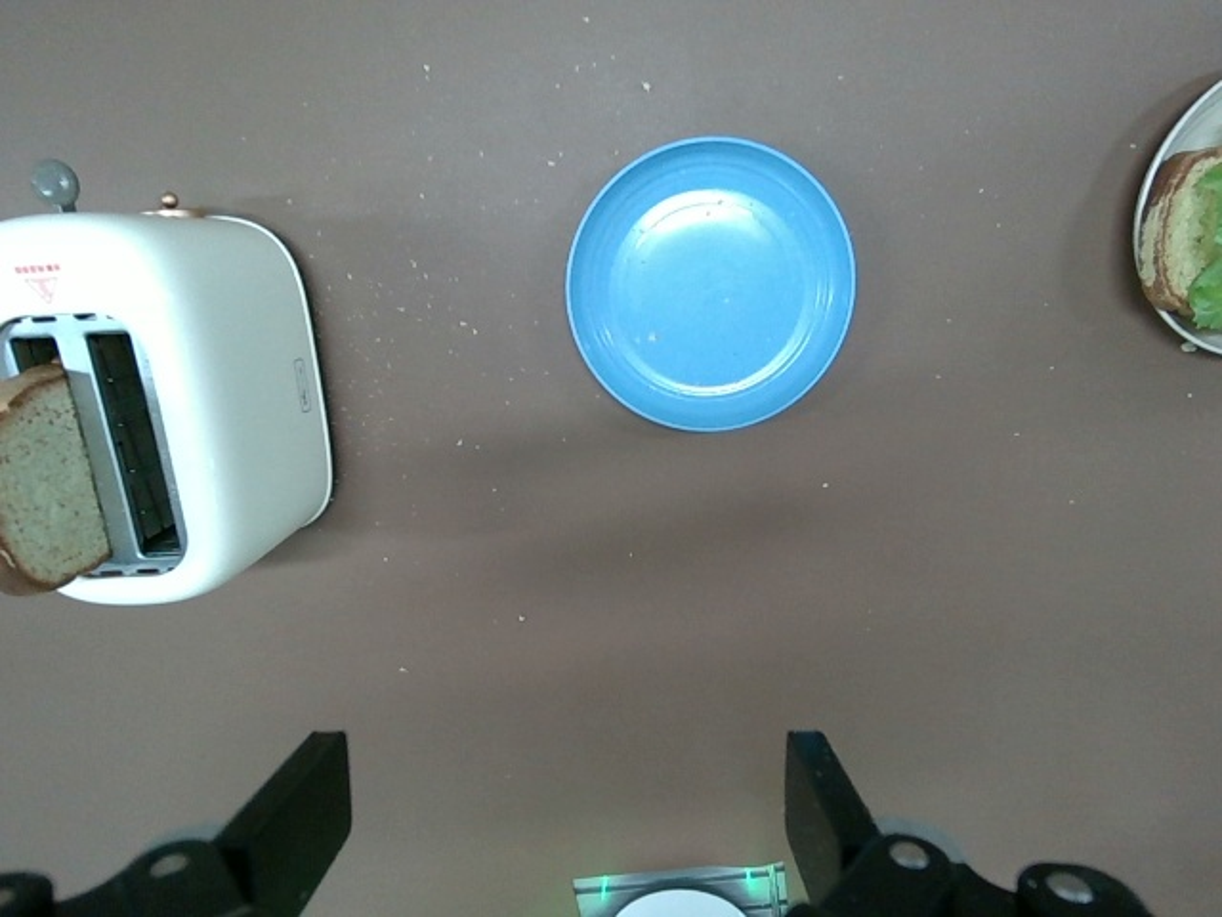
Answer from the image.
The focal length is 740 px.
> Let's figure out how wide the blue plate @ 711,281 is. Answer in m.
Looks like 0.200 meters.
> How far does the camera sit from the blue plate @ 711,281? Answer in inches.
The blue plate @ 711,281 sits about 20.6 inches away.
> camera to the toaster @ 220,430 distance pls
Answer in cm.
The depth is 41.9 centimeters.
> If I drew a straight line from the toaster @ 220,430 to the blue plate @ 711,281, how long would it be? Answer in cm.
roughly 33.0 centimeters
